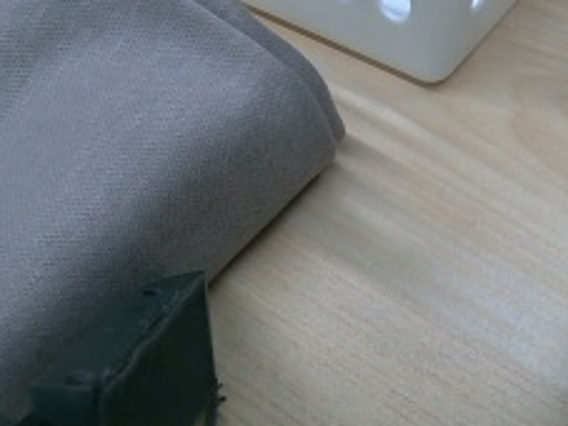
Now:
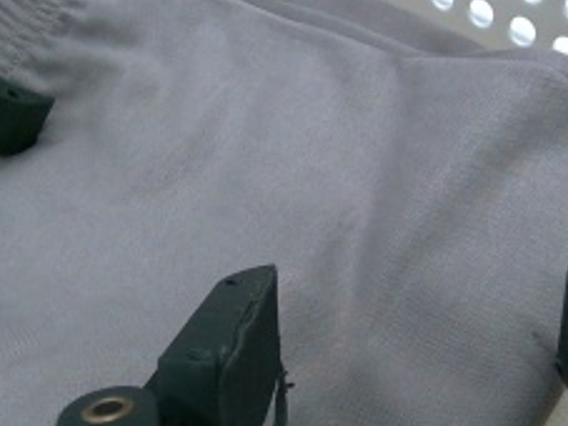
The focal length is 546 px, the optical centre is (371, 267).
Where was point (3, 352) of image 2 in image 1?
out of view
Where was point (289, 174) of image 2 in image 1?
out of view
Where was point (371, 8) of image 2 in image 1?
out of view
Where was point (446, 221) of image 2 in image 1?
out of view
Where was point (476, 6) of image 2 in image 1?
out of view
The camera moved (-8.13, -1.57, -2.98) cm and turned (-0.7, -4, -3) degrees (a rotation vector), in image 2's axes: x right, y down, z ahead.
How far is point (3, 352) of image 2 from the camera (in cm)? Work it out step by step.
Same point in image 1: out of view, so can't triangulate
Depth ~ 13.2 cm
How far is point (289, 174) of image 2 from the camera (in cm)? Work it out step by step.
Same point in image 1: out of view, so can't triangulate
Depth ~ 15.2 cm
